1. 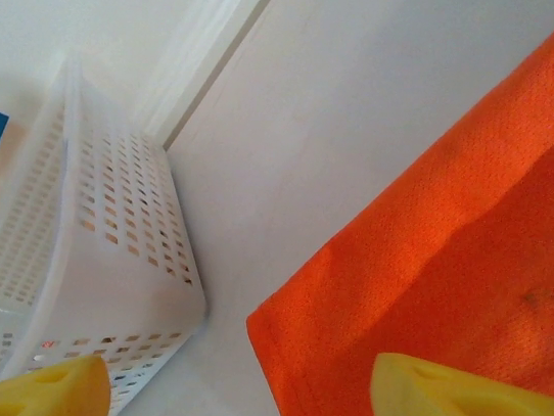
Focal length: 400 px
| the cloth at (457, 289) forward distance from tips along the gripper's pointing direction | 4 centimetres |
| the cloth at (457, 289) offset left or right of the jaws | 7 centimetres to the right |
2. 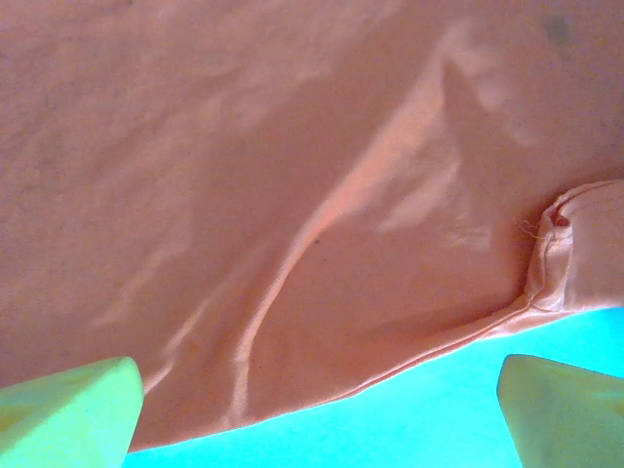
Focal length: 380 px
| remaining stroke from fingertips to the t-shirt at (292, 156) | 15 centimetres |
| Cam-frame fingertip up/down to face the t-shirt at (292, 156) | up |
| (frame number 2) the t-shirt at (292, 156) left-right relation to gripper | left |
